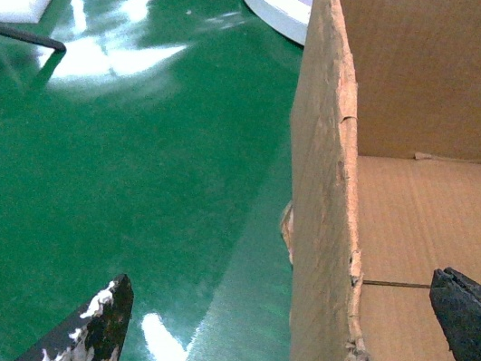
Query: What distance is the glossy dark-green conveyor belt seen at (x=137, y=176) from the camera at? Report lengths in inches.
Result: The depth is 14.9 in.
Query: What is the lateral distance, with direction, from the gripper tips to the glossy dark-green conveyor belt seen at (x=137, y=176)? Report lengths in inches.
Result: 5.1 in left.
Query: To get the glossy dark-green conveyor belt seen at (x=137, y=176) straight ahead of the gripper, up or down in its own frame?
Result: It's down in the gripper's frame.
